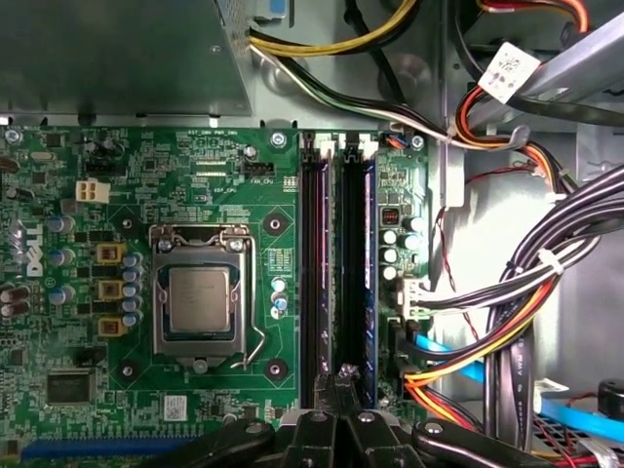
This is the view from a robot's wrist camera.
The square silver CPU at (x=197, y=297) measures 3.0 cm across.
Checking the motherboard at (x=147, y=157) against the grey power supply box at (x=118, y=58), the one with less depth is the grey power supply box.
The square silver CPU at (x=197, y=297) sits 19.3 cm from the camera.
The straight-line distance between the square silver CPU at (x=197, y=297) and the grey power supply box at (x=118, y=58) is 11.0 cm.
